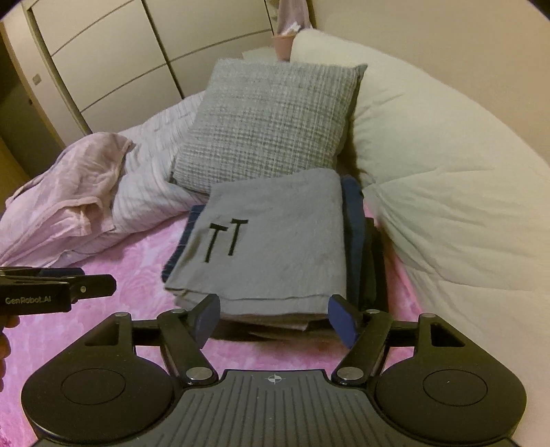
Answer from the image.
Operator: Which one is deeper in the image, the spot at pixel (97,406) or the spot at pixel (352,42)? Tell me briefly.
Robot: The spot at pixel (352,42) sits farther back.
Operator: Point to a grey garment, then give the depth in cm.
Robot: (275,248), 33.3cm
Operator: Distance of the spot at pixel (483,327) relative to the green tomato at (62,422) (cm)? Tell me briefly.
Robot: I can't see the green tomato here.
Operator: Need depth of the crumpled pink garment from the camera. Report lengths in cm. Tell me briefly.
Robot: The depth is 55.2cm.
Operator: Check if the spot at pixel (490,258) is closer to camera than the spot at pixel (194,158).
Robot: Yes
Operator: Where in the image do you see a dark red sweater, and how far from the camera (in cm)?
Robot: I don't see a dark red sweater.
